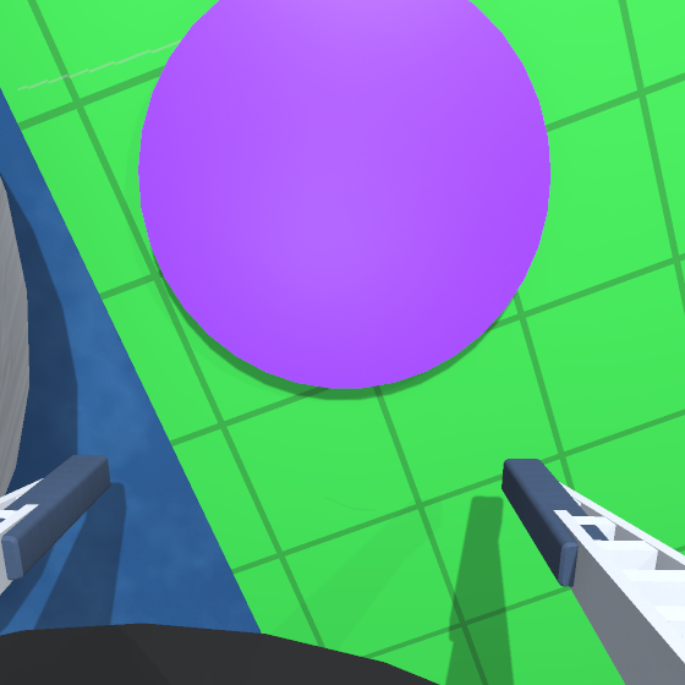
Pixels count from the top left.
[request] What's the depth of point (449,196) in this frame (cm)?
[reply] 10.8
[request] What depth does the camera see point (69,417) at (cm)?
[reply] 12.0
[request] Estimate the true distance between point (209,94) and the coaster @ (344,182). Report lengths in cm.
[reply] 3.4
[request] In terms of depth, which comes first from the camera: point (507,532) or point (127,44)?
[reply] point (127,44)
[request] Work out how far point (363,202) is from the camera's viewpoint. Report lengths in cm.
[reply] 10.8
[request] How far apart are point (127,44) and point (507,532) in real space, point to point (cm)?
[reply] 15.1
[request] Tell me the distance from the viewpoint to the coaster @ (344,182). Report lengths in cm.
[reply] 10.7
